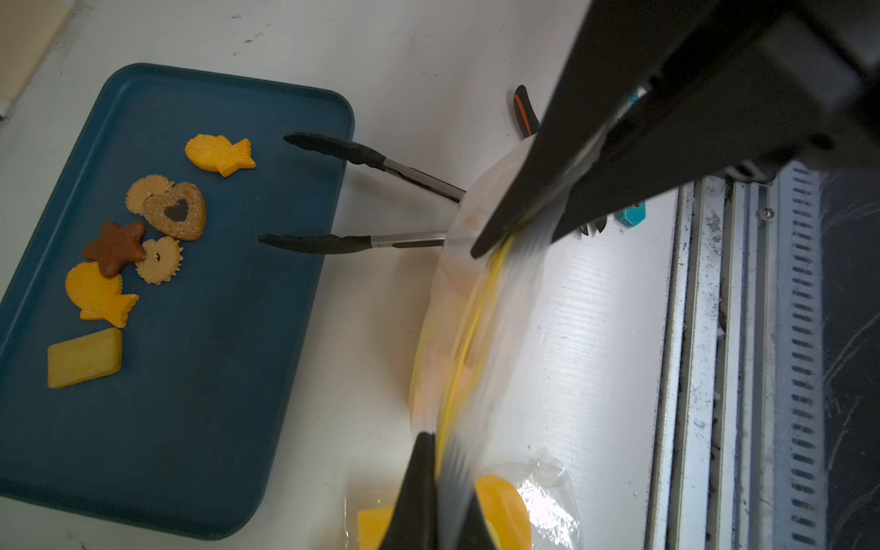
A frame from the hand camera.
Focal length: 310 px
Operator: How far forward must the end effector still travel before its fingertips come level with the blue tray at <148, 445>? I need it in centimeters.
Robot: 10.1cm
Operator: Lateral shift needed to align the end effector with the blue tray at <148, 445>? I need it in centimeters.
Robot: 23.7cm left
Operator: How far past the fingertips, in the pointing direction, is the orange fish cookie at <212, 151>? I need it in centimeters.
Robot: 24.5cm
